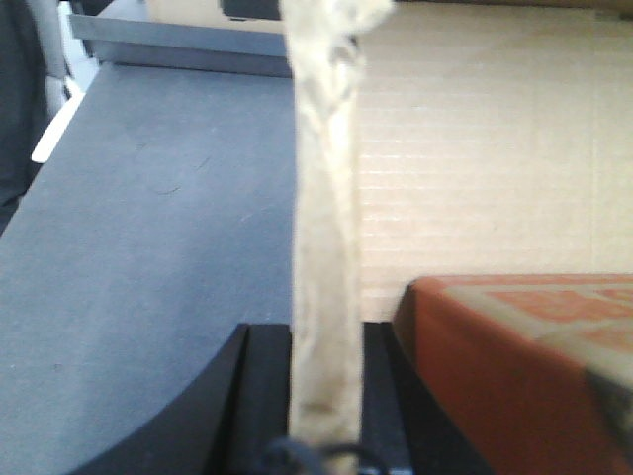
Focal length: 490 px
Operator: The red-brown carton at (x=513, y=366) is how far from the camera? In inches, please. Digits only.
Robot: 5.3
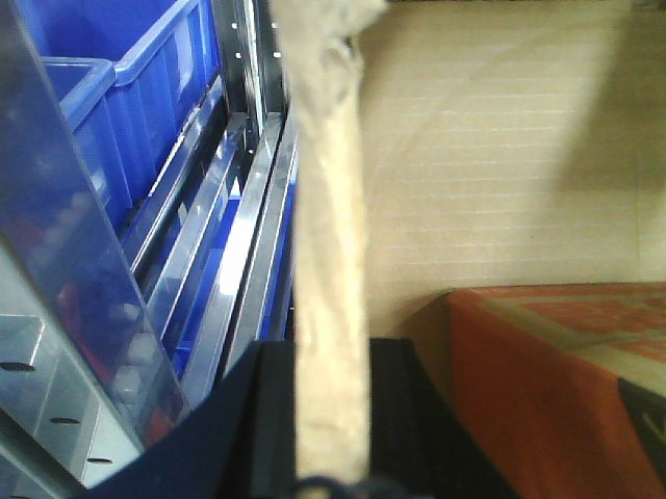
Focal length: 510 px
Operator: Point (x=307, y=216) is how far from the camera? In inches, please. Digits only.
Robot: 2.9
